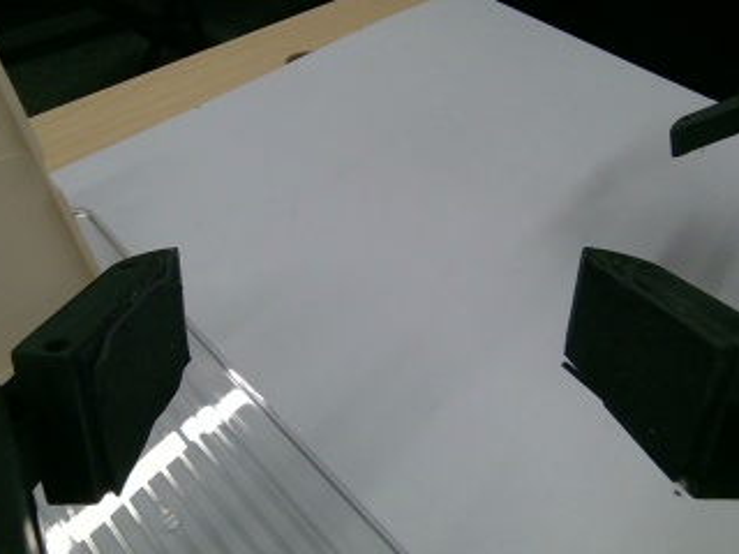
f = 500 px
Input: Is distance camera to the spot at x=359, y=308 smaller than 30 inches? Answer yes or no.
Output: yes
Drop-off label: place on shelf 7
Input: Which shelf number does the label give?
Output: Shelf 7
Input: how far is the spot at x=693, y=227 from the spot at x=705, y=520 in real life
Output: ~8.8 inches
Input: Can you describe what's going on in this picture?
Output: A camera looks down between two dark gripper fingers at a mostly empty white surface. A clear, ridged plastic item catches the light at the lower left, with a cream-coloured object beside it. A strip of light wood runs along the far edge, and the background beyond is dark.
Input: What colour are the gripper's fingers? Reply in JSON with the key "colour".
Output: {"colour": "black"}
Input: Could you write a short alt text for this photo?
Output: Dark gripper fingers open above a white surface, with a clear ridged plastic item at the lower left.
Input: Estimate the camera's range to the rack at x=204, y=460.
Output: ~9.4 inches
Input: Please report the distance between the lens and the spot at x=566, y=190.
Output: ~15.8 inches
